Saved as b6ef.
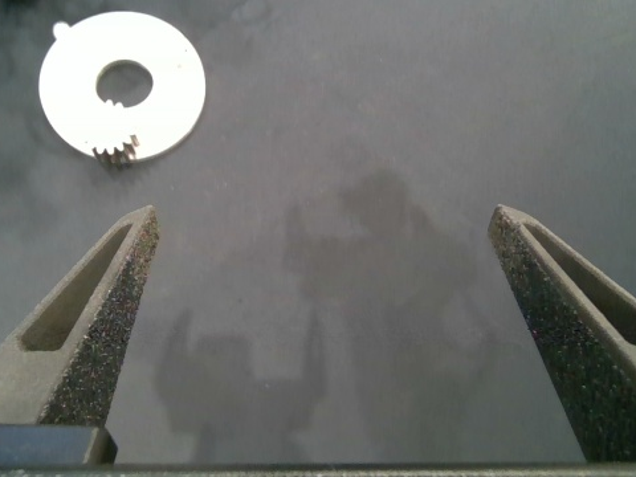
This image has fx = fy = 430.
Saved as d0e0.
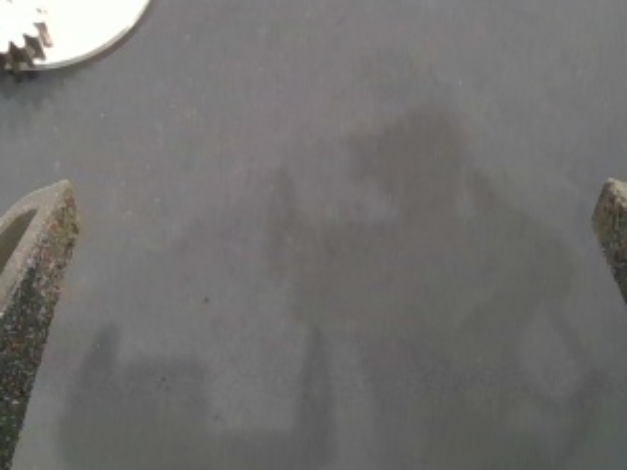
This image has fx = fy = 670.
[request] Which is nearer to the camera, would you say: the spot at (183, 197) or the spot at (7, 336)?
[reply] the spot at (7, 336)
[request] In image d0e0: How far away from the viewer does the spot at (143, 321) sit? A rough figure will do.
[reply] around 0.33 metres
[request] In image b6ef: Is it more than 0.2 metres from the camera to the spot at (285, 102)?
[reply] yes
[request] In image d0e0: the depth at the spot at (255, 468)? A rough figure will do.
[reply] around 0.33 metres
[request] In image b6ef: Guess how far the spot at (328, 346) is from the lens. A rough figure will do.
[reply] around 0.36 metres
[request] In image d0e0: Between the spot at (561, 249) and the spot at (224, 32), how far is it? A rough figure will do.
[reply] around 0.22 metres
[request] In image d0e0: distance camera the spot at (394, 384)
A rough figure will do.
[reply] around 0.35 metres
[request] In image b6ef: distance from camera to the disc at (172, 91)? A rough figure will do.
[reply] around 0.36 metres
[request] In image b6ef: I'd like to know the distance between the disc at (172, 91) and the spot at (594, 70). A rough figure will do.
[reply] around 0.42 metres
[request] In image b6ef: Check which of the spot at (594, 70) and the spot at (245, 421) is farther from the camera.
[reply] the spot at (594, 70)
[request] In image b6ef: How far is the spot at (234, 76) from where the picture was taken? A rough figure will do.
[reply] around 0.39 metres
